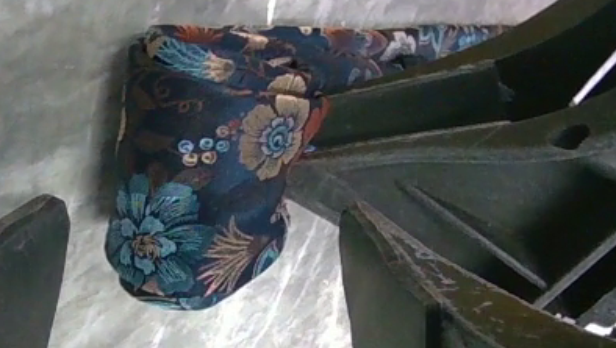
Q1. In terms of distance from the camera, by what margin does the spot at (418,77) exceed the spot at (139,5)? Tell me briefly.
A1. Something like 48 mm.

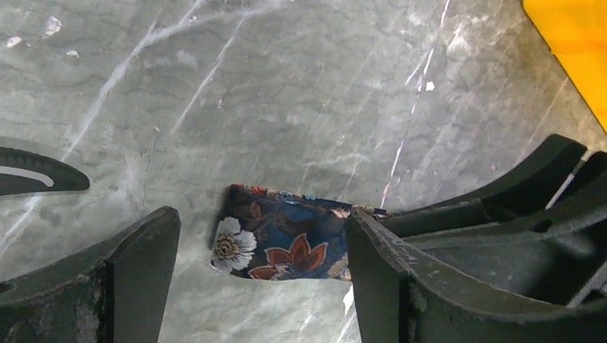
Q2. In terms of distance from the camera, by what margin does the spot at (467,208) exceed the spot at (84,1)? Tell me briefly.
A2. Something like 74 mm.

